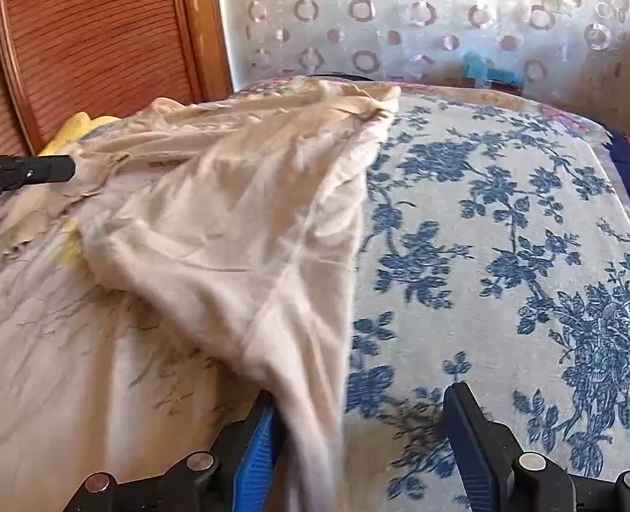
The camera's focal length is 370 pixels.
- For point column 571, row 77 and the blue floral sheet located at column 517, row 262, whose distance to the camera is larger?
- As for point column 571, row 77 and the blue floral sheet located at column 517, row 262, the farther away is point column 571, row 77.
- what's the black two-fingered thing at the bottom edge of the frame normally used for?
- gripping and picking up objects
- Length of the straight line joining point column 161, row 247 and the blue floral sheet located at column 517, row 262? In inches, please.
- distance from point column 161, row 247 to the blue floral sheet located at column 517, row 262 is roughly 7.7 in
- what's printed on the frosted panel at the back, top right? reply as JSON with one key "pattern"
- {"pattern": "circles and rings"}
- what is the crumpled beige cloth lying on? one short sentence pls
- It's lying on a surface covered with patterned fabric.
